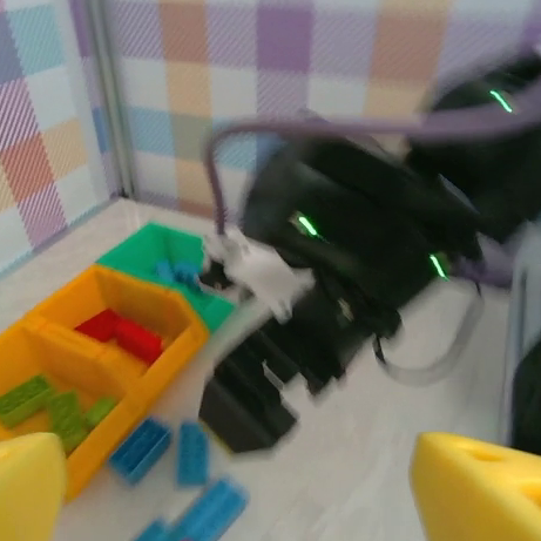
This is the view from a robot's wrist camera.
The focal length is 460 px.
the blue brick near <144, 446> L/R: left
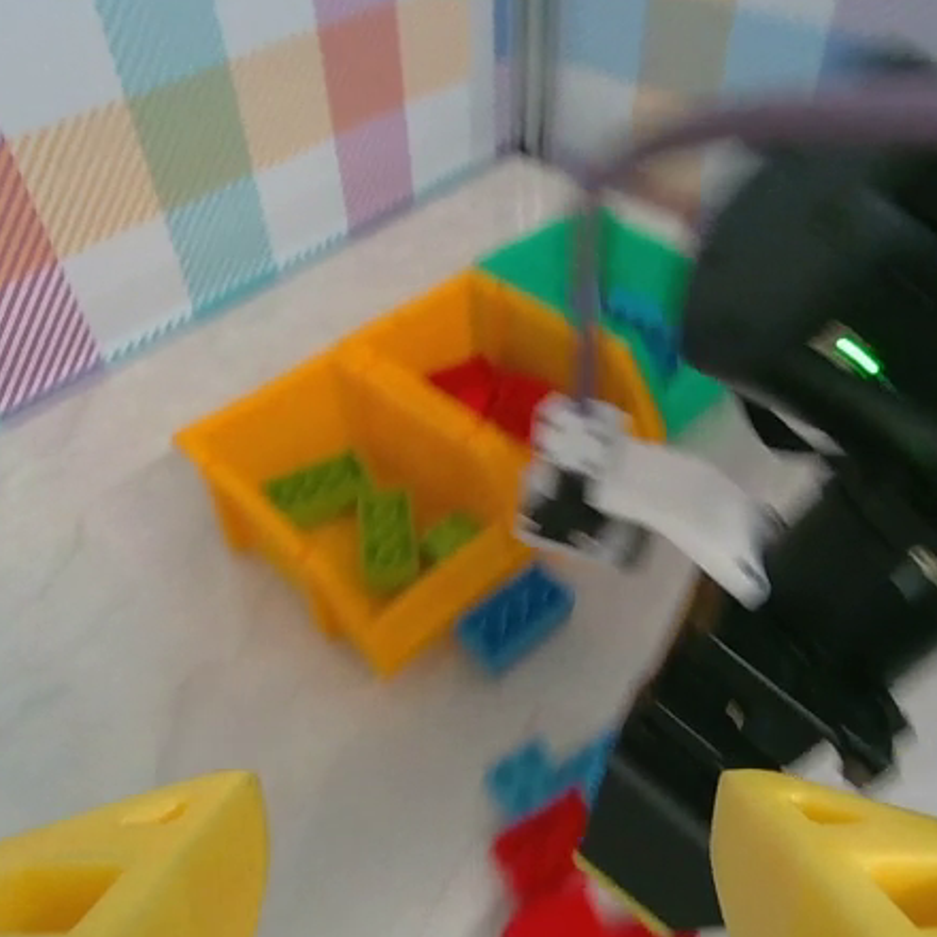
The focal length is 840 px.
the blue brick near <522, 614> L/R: right
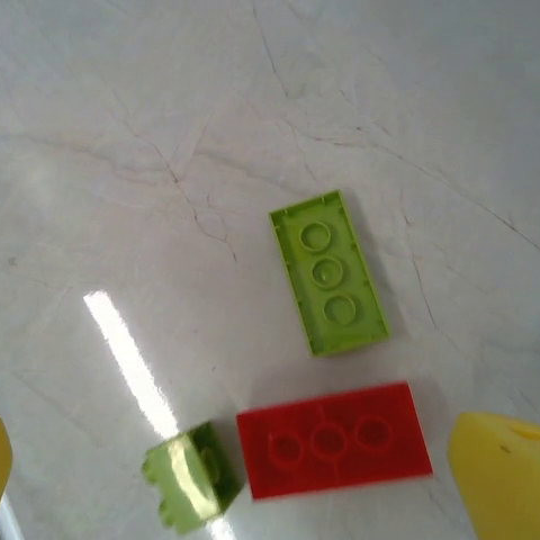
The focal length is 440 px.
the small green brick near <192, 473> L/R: left
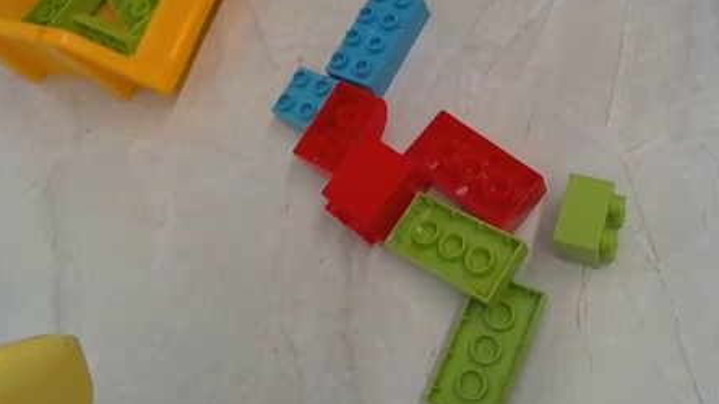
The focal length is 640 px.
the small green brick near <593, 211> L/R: right
